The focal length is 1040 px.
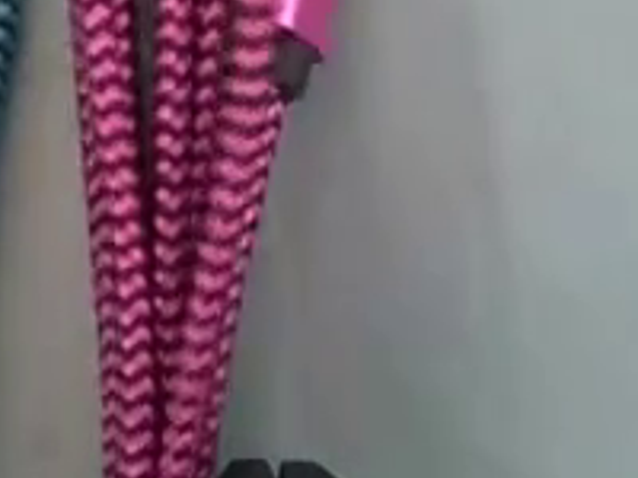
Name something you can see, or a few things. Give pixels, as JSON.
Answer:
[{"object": "pink braided USB cable", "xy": [167, 148]}]

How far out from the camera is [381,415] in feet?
0.37

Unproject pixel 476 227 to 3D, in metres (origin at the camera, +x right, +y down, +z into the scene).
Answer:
(0.016, -0.001, 0.113)

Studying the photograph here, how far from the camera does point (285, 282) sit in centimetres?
11.2

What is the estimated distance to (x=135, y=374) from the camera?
0.10 m

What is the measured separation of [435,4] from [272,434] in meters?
0.05

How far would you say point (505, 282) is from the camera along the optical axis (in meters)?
0.11

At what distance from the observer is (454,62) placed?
0.11 metres

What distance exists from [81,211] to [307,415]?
0.110 feet

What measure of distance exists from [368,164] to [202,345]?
0.03 m

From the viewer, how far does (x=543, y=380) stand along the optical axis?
0.11 meters

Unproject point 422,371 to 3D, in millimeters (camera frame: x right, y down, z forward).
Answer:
(11, 14, 112)

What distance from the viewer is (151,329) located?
106mm

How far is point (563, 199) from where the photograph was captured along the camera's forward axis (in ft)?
0.37
